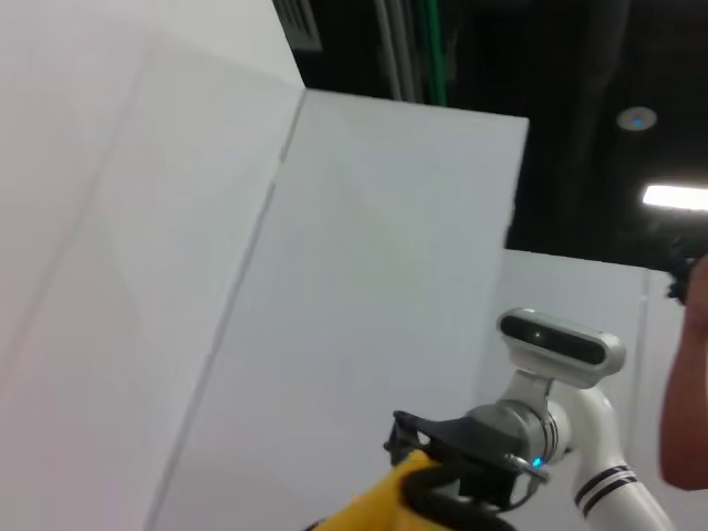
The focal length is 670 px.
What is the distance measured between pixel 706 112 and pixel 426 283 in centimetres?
333.2

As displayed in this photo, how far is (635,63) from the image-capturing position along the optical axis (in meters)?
3.45

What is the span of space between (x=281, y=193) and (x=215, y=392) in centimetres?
34.4

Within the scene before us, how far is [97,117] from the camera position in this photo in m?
0.69

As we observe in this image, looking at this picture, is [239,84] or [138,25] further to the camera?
[239,84]

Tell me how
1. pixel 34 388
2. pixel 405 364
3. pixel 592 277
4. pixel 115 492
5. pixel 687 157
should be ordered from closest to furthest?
pixel 34 388 → pixel 115 492 → pixel 405 364 → pixel 592 277 → pixel 687 157

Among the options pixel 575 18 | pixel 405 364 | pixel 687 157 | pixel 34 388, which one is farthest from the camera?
pixel 687 157

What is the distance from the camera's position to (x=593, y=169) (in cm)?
452.3

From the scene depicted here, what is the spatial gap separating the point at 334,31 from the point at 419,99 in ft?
1.64

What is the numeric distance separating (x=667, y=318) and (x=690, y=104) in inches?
100.23

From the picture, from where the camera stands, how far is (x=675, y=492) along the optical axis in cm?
142.5

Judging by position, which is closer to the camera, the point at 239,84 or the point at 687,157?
the point at 239,84

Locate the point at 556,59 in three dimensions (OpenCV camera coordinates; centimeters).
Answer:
(102.2, -102.0, 330.6)

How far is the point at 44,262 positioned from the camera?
64.3 centimetres

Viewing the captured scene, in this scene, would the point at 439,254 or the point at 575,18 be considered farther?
the point at 575,18

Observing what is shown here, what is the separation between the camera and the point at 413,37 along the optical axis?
2785 mm

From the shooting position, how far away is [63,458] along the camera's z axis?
71.1 centimetres

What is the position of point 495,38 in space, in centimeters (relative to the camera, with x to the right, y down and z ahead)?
(71.6, -111.5, 328.1)

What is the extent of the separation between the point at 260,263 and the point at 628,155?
380.9 cm

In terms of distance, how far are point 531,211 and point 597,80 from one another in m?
1.33

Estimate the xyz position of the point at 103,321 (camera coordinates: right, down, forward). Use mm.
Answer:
(-266, 58, 743)

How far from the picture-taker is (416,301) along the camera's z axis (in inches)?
39.85

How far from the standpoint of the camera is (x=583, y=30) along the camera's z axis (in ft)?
9.95
